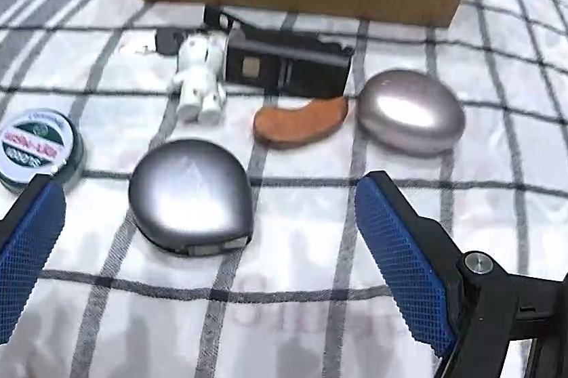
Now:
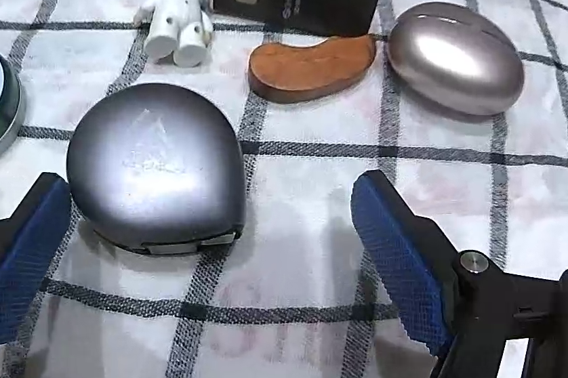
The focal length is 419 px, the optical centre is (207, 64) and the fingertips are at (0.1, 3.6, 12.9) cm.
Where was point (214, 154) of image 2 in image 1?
[231, 186]
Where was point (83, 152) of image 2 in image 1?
[140, 188]
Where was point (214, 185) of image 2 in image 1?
[232, 207]
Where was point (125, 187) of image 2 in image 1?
[170, 211]
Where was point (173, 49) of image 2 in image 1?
[198, 113]
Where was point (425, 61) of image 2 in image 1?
[384, 116]
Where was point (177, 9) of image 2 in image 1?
[199, 83]
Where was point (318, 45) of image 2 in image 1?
[304, 107]
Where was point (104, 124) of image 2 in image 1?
[153, 169]
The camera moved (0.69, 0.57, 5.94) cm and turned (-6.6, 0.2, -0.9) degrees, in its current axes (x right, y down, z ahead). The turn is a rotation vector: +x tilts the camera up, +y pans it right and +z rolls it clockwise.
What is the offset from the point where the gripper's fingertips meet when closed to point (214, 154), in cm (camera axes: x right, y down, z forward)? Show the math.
Same point in image 1: (231, 186)
Lens distortion: too large to triangulate
Depth ≈ 11.6 cm
Right of the camera = (x - centre x) * depth / focal length = (214 - 207) * 11.6 / 419 = 0.2 cm
Down from the camera = (y - centre y) * depth / focal length = (154 - 64) * 11.6 / 419 = 2.5 cm
From the fingertips = (right, down, depth) - fingertips = (0.2, 2.5, 11.6) - (0.1, 3.6, 12.9) = (0.1, -1.1, -1.3) cm
Between the fingers? maybe
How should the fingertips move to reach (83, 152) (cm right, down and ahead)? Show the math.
Same point in image 1: (140, 188)
Lens distortion: small
With the camera's turn undone = (140, 188) rotated by (6.6, -0.2, 0.9) degrees = (139, 136)
Shift in x = 139 - 83 = 56 px
Pixels from centre = 139 - 207 = -68 px
Depth = (focal length * move right - pixels from centre * move ahead) / shift = (419 * 0.69 - (-68) * 5.94) / 56 = (289.11 - (-403.92)) / 56 = 693.03 / 56 = 12.4 cm
Right of the camera ≈ -3.8 cm
Down from the camera ≈ 2.7 cm
From the fingertips = (right, down, depth) - fingertips = (-3.8, 2.7, 12.4) - (0.1, 3.6, 12.9) = (-3.9, -0.9, -0.5) cm
Between the fingers? maybe
